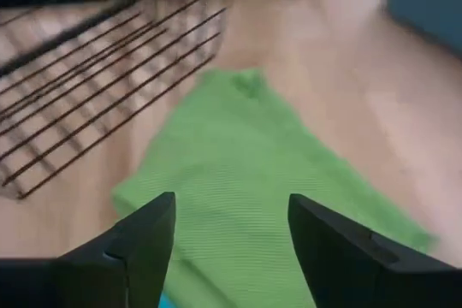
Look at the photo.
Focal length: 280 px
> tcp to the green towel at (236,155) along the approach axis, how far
Around 98 mm
